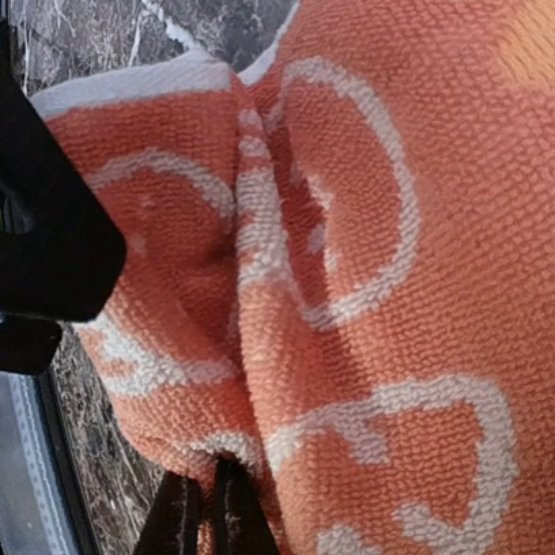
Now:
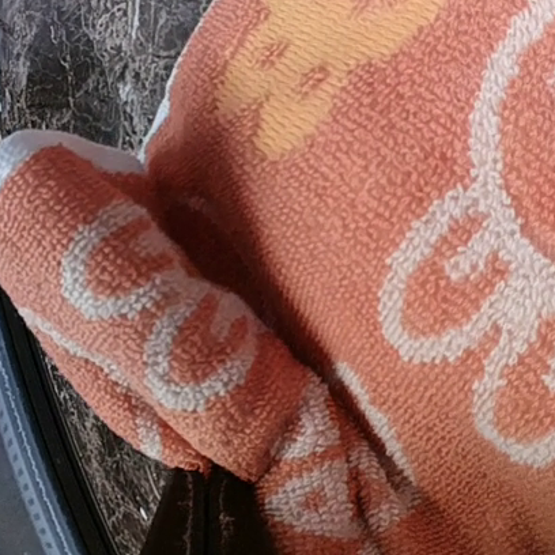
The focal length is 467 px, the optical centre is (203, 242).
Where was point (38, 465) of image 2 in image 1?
[42, 449]
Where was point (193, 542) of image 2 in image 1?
on the gripper
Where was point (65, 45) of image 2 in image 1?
hidden
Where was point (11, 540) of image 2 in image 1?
[19, 510]
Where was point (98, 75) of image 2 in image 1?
hidden
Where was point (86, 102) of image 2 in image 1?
hidden
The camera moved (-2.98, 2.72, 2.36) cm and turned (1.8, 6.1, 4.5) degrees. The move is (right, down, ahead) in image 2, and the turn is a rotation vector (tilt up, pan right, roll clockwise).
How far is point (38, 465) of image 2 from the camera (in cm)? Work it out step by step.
Same point in image 1: (42, 449)
Lens distortion: too large to triangulate
Depth ≈ 24.7 cm
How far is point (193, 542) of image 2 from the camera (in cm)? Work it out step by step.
Same point in image 1: it moves with the camera, so can't triangulate
Depth ≈ 6.4 cm
